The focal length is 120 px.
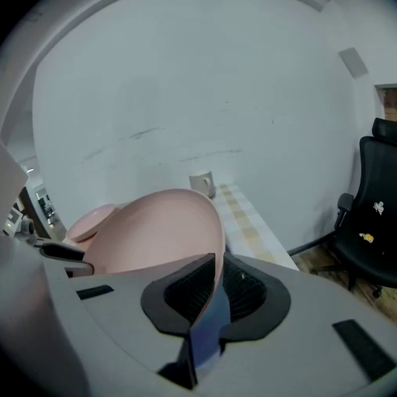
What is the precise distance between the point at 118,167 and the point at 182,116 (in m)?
0.373

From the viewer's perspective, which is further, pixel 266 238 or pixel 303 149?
pixel 303 149

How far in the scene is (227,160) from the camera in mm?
480

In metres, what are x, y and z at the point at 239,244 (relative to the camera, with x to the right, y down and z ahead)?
(0.077, 0.091, 0.209)

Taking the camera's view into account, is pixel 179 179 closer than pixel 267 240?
No

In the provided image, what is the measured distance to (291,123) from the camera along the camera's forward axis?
38.2cm

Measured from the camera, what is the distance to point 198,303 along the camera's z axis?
0.239 feet

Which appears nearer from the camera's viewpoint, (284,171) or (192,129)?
(192,129)

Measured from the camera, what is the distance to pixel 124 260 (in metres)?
0.169

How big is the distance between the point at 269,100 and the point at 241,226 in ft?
1.779

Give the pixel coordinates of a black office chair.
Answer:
(384,217)

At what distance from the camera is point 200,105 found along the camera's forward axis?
392 mm

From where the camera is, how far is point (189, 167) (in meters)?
0.499

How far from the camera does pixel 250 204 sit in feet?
1.067

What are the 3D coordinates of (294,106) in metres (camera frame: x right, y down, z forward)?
(0.436, -0.441, 0.345)

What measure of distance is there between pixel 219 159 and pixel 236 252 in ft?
1.284

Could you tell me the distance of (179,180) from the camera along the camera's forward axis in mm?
525

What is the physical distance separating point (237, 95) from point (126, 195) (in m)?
0.689
